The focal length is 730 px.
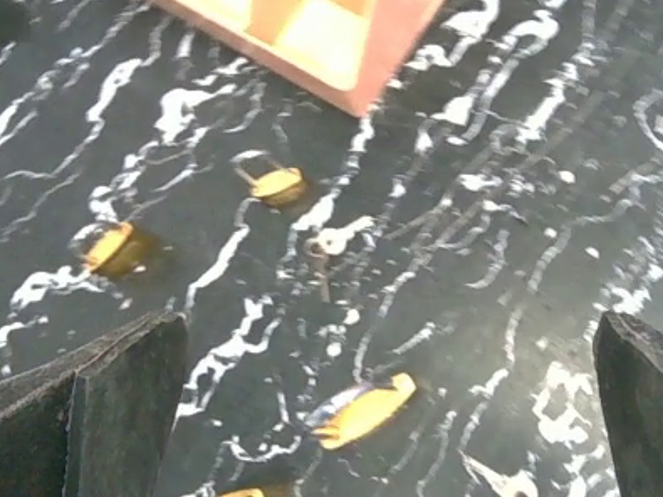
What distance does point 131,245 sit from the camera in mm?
466

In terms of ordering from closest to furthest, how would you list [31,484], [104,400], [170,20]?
[31,484] < [104,400] < [170,20]

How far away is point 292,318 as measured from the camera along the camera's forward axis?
44.8 cm

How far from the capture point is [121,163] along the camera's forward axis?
1.655ft

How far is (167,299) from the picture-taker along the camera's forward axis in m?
0.472

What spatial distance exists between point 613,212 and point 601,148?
4.0 centimetres

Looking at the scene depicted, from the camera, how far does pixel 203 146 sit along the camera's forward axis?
1.613 feet

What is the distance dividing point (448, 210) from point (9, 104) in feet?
1.056

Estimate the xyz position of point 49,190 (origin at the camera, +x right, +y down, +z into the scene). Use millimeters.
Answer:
(-187, -39, 514)

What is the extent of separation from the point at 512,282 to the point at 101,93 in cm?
31.0

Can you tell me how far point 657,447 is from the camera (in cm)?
10.6

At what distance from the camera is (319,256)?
447 millimetres

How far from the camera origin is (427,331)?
16.70 inches

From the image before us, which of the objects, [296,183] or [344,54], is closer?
[296,183]

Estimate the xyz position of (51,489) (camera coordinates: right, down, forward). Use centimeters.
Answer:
(-3.6, 3.2, 10.1)

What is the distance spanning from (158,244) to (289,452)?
158 mm

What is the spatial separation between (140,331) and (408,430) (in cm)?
30.3

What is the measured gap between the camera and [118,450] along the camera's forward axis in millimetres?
121

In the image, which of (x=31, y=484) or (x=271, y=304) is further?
(x=271, y=304)

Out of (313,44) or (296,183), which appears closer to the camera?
(296,183)

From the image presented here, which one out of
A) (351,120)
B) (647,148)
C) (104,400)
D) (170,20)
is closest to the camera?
(104,400)

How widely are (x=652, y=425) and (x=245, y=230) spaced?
377 millimetres

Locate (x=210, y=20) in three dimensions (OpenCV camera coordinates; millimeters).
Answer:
(-74, -141, 463)
